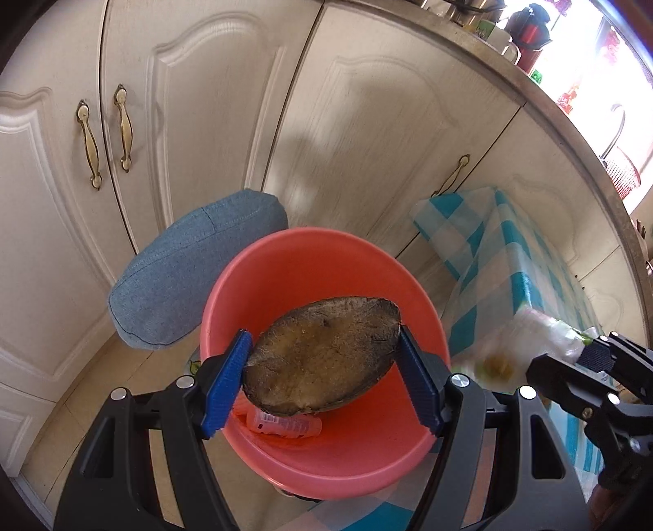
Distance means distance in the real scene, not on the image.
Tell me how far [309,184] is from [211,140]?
0.283 metres

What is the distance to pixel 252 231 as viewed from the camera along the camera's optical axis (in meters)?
0.272

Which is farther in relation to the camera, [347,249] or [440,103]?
[440,103]

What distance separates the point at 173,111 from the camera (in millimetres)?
263

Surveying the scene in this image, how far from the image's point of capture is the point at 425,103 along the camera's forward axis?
36.0 cm

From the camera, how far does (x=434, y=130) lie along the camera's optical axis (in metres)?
0.387

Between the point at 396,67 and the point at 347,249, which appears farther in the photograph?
the point at 396,67

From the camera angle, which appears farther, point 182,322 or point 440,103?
point 440,103

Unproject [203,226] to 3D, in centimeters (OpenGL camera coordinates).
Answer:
(-11.7, 4.0, -22.5)

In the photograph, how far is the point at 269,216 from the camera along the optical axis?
29.6 centimetres

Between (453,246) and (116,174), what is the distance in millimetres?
592

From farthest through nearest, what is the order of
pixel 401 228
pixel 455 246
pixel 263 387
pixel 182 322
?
1. pixel 401 228
2. pixel 455 246
3. pixel 182 322
4. pixel 263 387

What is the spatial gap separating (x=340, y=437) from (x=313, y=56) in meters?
0.652

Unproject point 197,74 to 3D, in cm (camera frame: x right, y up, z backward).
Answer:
(-18.1, 27.8, -24.6)

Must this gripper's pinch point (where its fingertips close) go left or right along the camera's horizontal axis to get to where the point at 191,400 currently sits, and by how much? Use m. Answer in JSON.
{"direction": "left", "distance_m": 0.043}

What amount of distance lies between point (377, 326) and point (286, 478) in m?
0.106

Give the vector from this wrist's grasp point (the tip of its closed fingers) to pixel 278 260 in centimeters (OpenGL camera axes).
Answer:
(-4.0, 4.1, -9.4)

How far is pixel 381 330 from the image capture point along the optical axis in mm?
109

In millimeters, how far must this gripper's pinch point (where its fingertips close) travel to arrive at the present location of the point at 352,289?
145

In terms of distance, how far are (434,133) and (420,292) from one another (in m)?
0.338

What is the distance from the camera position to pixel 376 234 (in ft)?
1.998

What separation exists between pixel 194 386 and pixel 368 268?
20.6cm

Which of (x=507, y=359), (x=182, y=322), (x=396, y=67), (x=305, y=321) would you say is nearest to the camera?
(x=305, y=321)

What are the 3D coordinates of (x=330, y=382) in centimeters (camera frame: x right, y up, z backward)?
(0.3, -4.8, -9.6)

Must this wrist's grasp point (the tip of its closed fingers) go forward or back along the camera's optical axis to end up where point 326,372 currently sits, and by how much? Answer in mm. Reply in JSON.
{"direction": "back", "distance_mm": 32}

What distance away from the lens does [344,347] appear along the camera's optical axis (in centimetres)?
10.5

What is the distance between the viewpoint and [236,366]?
95 mm
